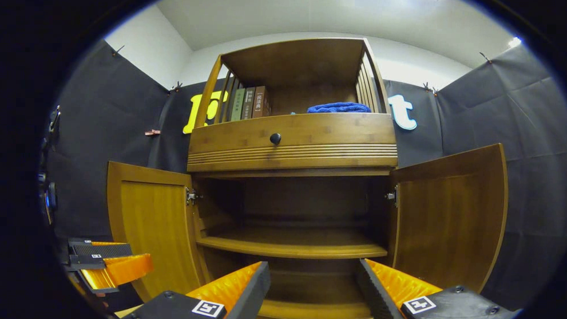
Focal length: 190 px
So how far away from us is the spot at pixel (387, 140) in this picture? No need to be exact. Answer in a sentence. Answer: Along the camera's viewing axis, the spot at pixel (387, 140) is 15 in out.
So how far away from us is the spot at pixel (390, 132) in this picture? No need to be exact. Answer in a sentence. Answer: Along the camera's viewing axis, the spot at pixel (390, 132) is 15 in out.
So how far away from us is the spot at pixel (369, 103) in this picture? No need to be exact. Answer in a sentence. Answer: Along the camera's viewing axis, the spot at pixel (369, 103) is 24 in out.
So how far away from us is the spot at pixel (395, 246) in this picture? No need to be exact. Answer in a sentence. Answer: Along the camera's viewing axis, the spot at pixel (395, 246) is 12 in out.
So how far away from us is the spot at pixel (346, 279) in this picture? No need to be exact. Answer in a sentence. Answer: Along the camera's viewing axis, the spot at pixel (346, 279) is 25 in out.
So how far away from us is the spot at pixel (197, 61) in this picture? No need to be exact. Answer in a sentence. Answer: Along the camera's viewing axis, the spot at pixel (197, 61) is 48 in out.
